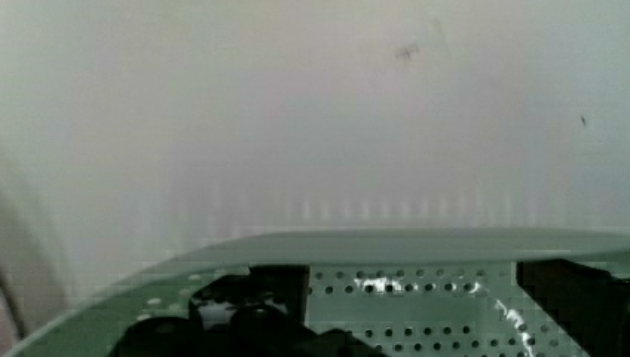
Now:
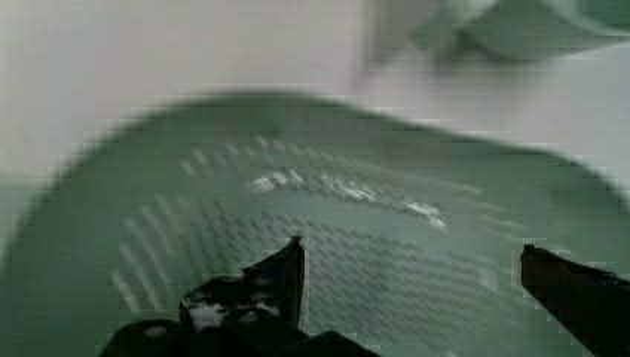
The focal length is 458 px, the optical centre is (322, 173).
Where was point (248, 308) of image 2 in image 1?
on the gripper
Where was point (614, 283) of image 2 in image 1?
on the gripper
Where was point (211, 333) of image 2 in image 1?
on the gripper
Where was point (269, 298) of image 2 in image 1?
on the gripper
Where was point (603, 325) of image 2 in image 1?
on the gripper
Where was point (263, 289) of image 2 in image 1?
on the gripper
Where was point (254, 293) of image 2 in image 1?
on the gripper
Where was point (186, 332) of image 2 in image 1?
on the gripper
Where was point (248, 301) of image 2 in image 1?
on the gripper
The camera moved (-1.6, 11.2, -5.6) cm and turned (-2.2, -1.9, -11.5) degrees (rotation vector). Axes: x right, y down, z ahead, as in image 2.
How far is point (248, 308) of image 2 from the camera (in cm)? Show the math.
Match in image 1: it moves with the camera, so can't triangulate
Depth by eye: about 10.4 cm
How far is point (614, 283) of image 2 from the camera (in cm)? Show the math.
Match in image 1: it moves with the camera, so can't triangulate
Depth by eye: about 12.6 cm
